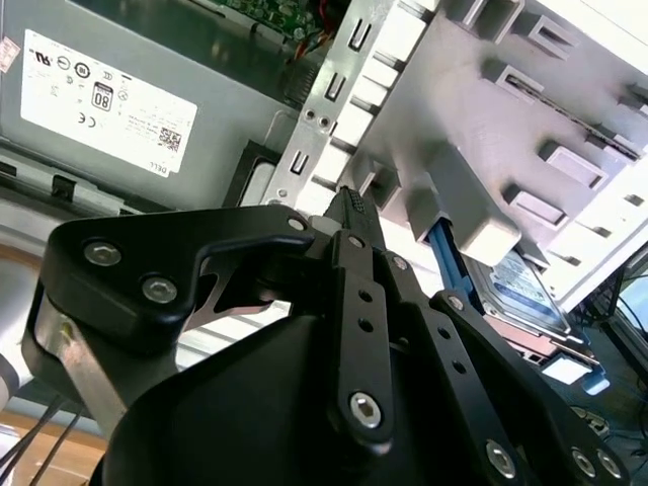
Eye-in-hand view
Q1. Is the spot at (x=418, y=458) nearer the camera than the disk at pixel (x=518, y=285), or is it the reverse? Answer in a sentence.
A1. The spot at (x=418, y=458) is closest.

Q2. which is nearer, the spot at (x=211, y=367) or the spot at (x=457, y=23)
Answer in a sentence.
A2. The spot at (x=211, y=367) is the nearer one.

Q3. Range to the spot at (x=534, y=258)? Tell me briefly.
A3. Approximately 36.0 cm.

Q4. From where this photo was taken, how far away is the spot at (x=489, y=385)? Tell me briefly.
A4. About 9.8 cm.

